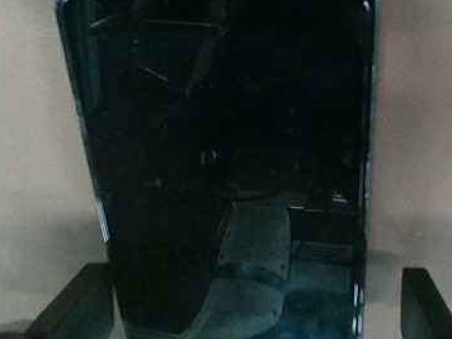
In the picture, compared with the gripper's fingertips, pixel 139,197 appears higher.
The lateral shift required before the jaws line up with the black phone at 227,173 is 0.6 centimeters to the left.
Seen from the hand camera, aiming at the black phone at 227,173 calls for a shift up.
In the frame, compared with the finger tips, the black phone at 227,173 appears higher.
